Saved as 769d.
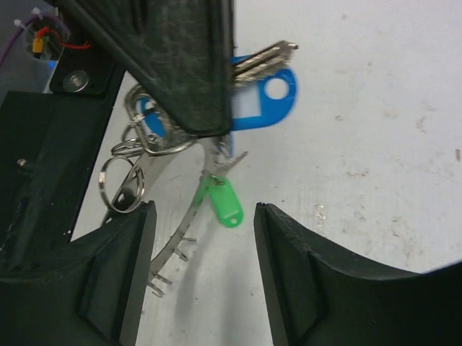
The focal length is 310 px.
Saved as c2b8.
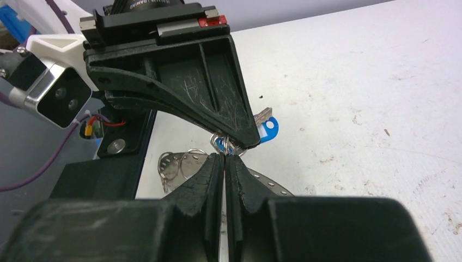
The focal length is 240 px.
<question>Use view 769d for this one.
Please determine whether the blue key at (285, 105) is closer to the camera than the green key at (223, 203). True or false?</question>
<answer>True</answer>
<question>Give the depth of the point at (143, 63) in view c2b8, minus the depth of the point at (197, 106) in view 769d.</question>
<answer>7.5 centimetres</answer>
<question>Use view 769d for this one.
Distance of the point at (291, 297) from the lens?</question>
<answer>9.1 centimetres</answer>
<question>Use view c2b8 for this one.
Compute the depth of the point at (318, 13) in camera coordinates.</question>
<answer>60.1 centimetres</answer>
